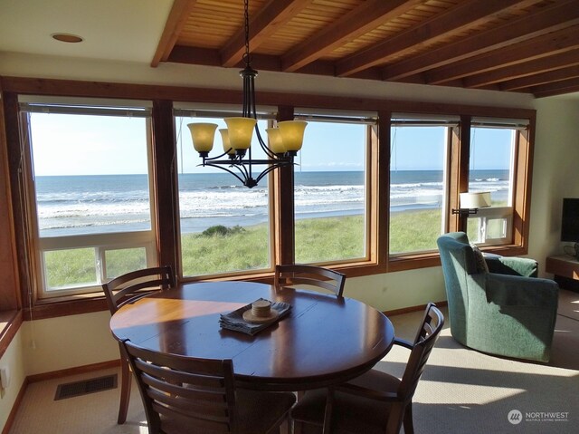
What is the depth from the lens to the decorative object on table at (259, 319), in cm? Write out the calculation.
Edges: (225, 329), (289, 304)
True size across the view ≈ 34.2 cm
Apparent size = √((289 - 225)² + (329 - 304)²) = 69 px
Focal length ≈ 370 px
Distance = focal length · true size / apparent size = 370 · 34.2 / 69 = 183.4 cm
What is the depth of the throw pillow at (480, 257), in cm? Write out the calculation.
Edges: (473, 244), (483, 272)
True size across the view ≈ 25.0 cm
Apparent size = √((483 - 473)² + (272 - 244)²) = 30 px
Distance = focal length · true size / apparent size = 370 · 25.0 / 30 = 308.3 cm
